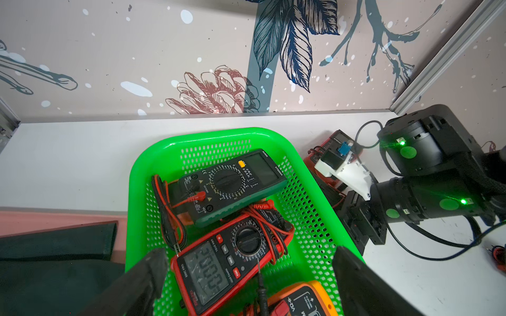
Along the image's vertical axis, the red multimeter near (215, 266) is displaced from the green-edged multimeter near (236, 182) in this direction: down.
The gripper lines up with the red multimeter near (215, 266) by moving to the left.
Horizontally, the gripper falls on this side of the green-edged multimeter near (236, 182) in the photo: right
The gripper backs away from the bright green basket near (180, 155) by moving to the right.
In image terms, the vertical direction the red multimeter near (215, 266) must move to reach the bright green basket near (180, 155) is up.
